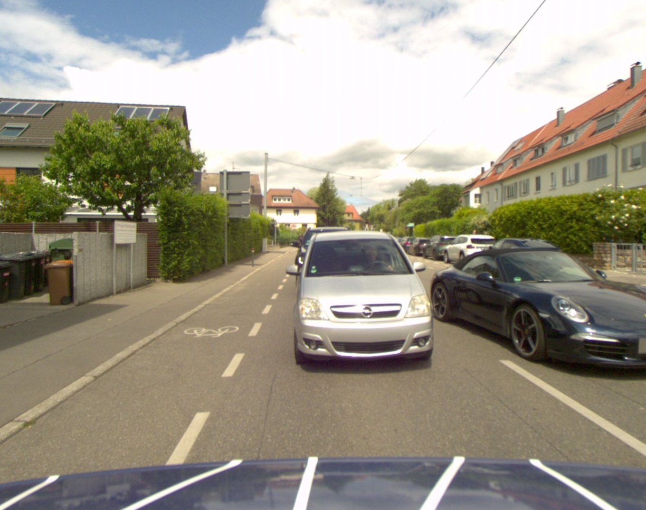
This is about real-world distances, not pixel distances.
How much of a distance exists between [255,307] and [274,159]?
31422mm

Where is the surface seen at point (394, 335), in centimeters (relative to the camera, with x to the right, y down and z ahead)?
(75, 86, 468)

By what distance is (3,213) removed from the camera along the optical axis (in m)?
15.0

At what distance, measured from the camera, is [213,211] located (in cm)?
1629

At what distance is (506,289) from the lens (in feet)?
19.3

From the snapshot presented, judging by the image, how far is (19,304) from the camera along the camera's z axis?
33.0ft

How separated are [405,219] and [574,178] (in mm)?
25953

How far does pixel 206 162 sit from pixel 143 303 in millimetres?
7403

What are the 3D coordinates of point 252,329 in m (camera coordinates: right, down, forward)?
(-1.30, 1.35, 7.85)

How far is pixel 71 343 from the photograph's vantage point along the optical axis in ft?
22.3

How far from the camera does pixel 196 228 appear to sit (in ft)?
48.8

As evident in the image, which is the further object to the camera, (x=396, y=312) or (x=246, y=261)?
(x=246, y=261)

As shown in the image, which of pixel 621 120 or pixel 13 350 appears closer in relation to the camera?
pixel 13 350

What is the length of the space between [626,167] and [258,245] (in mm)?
25426

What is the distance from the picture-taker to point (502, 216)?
86.2ft

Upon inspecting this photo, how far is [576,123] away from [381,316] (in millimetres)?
42294

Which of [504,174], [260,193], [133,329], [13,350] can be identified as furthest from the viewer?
[260,193]

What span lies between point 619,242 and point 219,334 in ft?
57.0

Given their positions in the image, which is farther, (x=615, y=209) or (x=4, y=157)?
(x=4, y=157)

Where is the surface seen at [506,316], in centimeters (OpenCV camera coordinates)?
(230, 77, 558)

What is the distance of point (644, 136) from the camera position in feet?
85.2

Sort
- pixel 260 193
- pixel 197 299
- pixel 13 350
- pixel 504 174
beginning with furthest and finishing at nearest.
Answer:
pixel 260 193, pixel 504 174, pixel 197 299, pixel 13 350

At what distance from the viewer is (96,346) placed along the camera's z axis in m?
6.67
